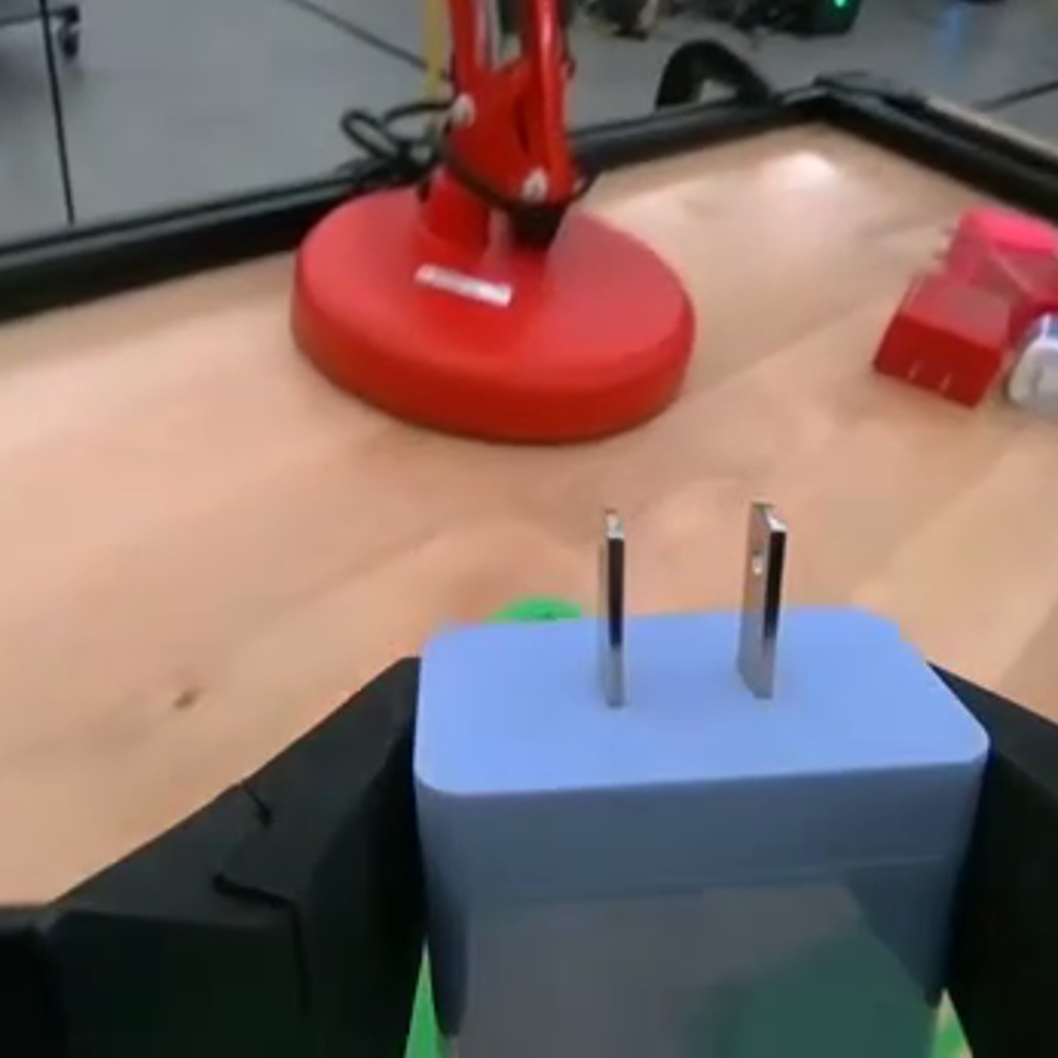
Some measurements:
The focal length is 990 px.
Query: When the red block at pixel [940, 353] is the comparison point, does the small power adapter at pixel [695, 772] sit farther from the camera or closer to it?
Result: closer
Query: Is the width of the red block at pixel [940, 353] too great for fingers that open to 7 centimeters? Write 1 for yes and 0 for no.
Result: 0
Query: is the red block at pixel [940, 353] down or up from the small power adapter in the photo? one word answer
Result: up
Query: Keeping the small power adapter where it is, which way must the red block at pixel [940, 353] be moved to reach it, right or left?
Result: left
